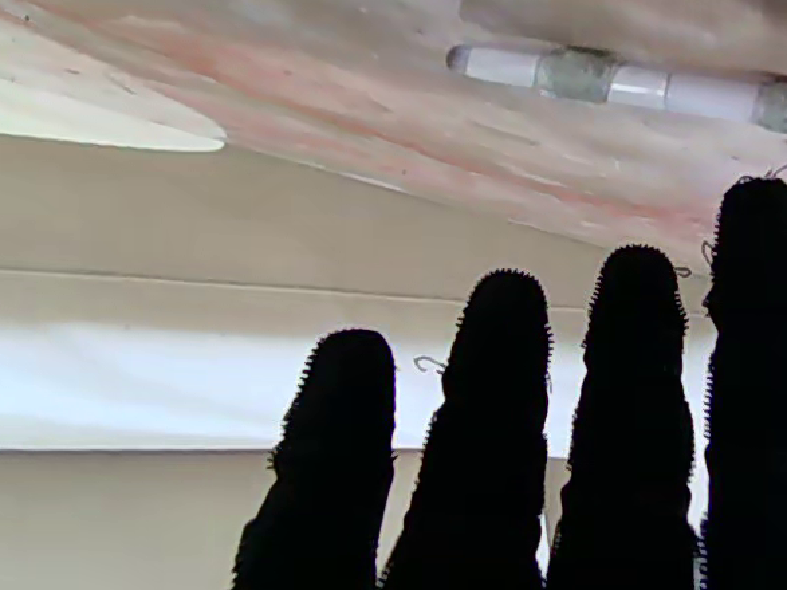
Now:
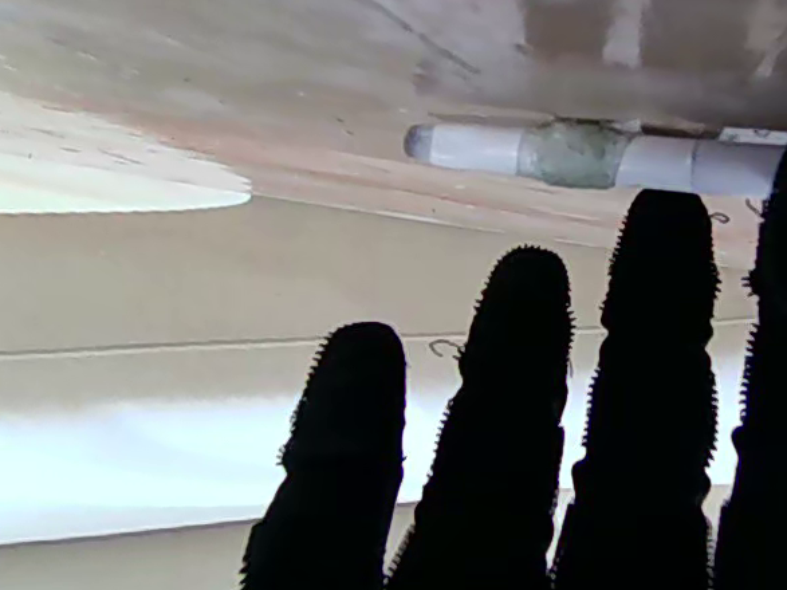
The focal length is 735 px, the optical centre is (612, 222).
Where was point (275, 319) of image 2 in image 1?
[235, 262]
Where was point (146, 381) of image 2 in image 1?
[104, 306]
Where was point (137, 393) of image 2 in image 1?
[94, 316]
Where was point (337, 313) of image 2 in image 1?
[294, 262]
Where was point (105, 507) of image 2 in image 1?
[48, 425]
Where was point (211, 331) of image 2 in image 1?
[171, 266]
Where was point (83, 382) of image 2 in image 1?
[42, 301]
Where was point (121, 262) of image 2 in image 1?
[89, 191]
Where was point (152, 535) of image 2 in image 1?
[91, 457]
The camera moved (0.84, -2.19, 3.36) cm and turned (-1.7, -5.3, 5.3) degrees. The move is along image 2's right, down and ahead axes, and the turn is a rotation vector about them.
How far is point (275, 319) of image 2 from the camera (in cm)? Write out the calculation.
Same point in image 1: (235, 262)
Lens distortion: small
Corrected for the turn = (235, 262) rotated by (1.7, 5.3, -5.3) degrees = (322, 269)
Disparity in y = 269 - 319 = -50 px
Pixels from centre = 269 - 222 = 47 px
Depth = (focal length * move down - pixels from centre * move ahead) / disparity = (735 * (-2.19) - 47 * 3.36) / (-50) = (-1609.65 - 157.92) / (-50) = -1767.57 / (-50) = 35.4 cm
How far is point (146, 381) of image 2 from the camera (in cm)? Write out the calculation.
Same point in image 1: (104, 306)
Lens distortion: small
Corrected for the turn = (104, 306) rotated by (1.7, 5.3, -5.3) degrees = (208, 321)
Disparity in x = 208 - 146 = 62 px
Pixels from centre = 208 - 612 = -404 px
Depth = (focal length * move right - pixels from centre * move ahead) / disparity = (735 * 0.84 - (-404) * 3.36) / 62 = (617.4 - (-1357.44)) / 62 = 1974.84 / 62 = 31.9 cm
